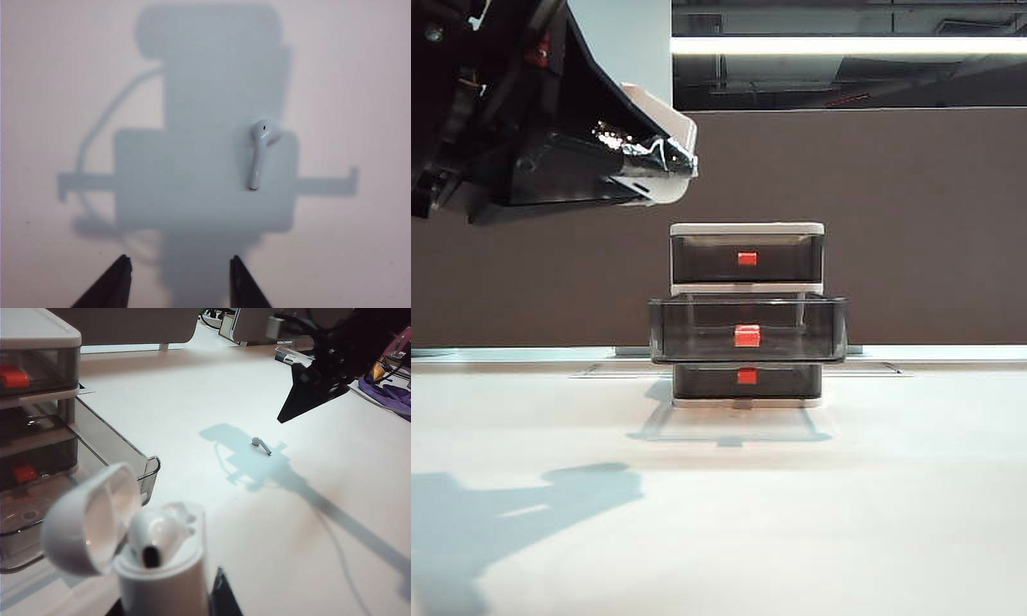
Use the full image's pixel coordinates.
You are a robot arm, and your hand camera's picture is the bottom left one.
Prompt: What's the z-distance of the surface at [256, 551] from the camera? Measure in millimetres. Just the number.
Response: 323

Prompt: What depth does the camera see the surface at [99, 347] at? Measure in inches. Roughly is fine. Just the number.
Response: 27

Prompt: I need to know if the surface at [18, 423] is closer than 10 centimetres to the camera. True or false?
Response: False.

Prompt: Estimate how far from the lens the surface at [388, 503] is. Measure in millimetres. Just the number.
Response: 480

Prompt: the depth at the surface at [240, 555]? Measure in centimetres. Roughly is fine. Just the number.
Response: 31

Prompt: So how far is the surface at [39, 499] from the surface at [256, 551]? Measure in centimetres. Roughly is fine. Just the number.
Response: 24

